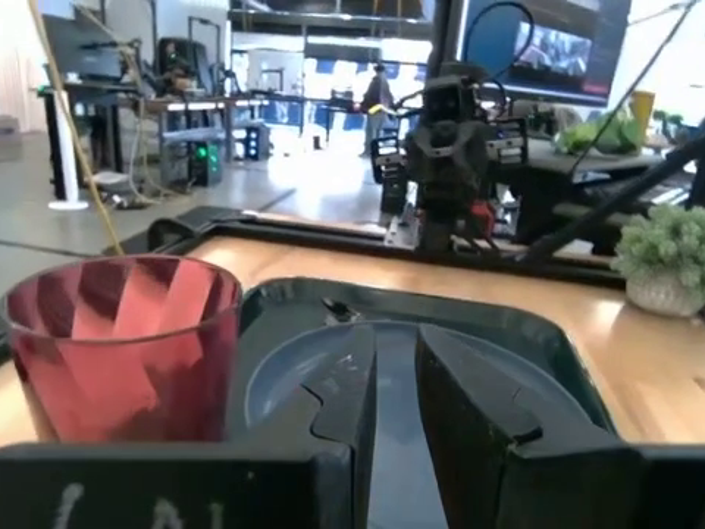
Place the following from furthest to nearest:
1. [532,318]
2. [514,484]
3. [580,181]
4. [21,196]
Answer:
[21,196], [580,181], [532,318], [514,484]

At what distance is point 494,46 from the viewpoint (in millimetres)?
1065

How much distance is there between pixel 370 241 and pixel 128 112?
13.734 ft

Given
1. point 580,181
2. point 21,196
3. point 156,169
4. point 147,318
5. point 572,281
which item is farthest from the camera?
point 156,169

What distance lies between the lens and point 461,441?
73mm

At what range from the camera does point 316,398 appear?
7.1cm

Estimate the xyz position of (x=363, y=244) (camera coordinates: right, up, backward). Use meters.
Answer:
(0.018, 0.032, -0.768)

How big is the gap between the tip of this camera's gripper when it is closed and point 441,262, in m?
0.661

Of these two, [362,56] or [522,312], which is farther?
[362,56]

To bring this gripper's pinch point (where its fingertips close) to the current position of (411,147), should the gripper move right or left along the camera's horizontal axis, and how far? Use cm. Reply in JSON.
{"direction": "right", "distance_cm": 5.9}

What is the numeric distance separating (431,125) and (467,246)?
255 mm

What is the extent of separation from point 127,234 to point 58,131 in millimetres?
1145

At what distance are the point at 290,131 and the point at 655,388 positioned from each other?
5362 millimetres

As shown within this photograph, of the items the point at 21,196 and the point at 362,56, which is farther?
the point at 362,56

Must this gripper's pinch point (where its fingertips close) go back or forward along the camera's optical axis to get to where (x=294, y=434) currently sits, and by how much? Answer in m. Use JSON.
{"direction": "back", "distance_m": 0.049}

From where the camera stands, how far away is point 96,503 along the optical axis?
3.4cm

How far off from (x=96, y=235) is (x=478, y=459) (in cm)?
344.7

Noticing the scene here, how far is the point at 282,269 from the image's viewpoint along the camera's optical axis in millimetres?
676

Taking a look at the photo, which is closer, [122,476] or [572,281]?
[122,476]

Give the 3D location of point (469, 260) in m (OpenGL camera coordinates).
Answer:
(0.184, 0.006, -0.752)

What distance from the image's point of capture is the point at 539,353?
0.504 metres

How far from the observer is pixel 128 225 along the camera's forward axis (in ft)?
10.857

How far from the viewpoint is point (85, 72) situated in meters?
3.624

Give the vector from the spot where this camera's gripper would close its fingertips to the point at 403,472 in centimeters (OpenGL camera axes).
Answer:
(2.6, -12.3, -21.5)

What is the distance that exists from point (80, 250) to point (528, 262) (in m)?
2.821

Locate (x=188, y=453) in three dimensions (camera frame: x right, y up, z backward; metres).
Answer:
(-0.012, -0.014, -0.034)

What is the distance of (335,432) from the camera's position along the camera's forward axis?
0.201 ft
